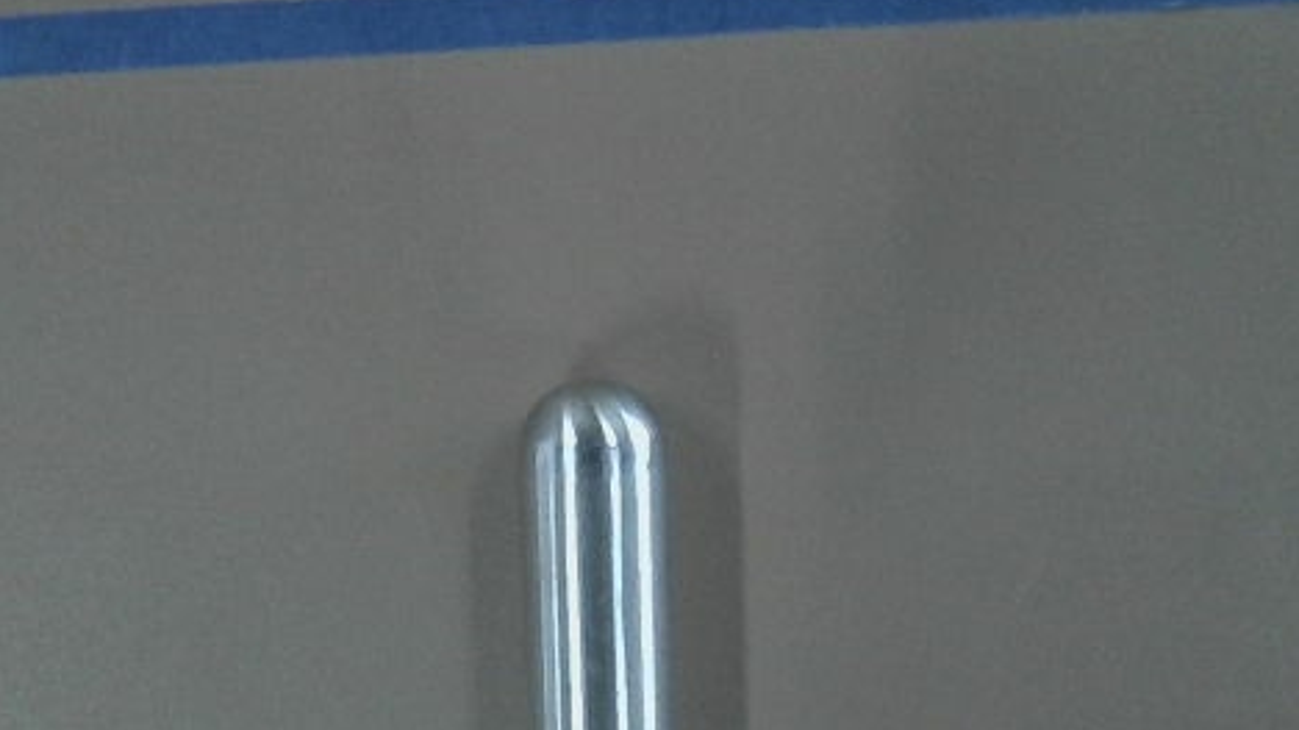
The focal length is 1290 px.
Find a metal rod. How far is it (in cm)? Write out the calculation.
Location: (592, 431)
Opposite edges: (542, 729), (667, 726)
Apparent size = sqrt((667 - 542)^2 + (729 - 726)^2) = 125 px
True size: about 2.1 cm
Depth = focal length * true size / apparent size = 1290 * 2.1 / 125 = 21.7 cm
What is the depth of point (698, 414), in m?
0.22
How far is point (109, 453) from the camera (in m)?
0.23
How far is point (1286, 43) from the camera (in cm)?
20.6
